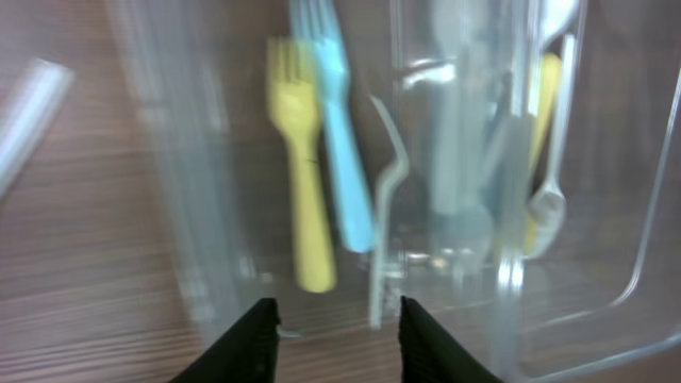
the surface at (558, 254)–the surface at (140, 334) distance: 32.4 cm
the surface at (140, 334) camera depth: 22.3 cm
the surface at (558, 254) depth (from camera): 29.0 cm
